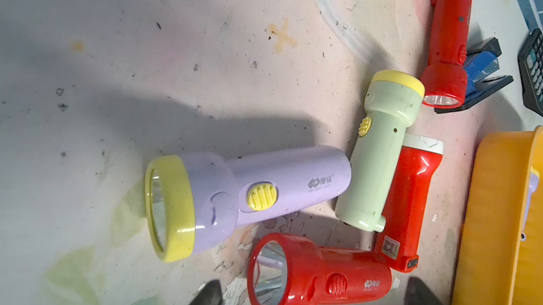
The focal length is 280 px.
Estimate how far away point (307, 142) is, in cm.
21.6
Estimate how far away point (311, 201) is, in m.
0.17
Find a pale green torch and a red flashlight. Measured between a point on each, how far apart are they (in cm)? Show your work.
Pale green torch: at (393, 99), depth: about 22.4 cm
Red flashlight: at (301, 275), depth: about 16.3 cm
Gap in the image plane: about 12.2 cm
Depth gap = 22.4 - 16.3 = 6.1 cm
Total distance = sqrt(gap in the image plane^2 + depth gap^2) = sqrt(12.2^2 + 6.1^2) = 13.6 cm
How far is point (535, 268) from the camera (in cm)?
49.0
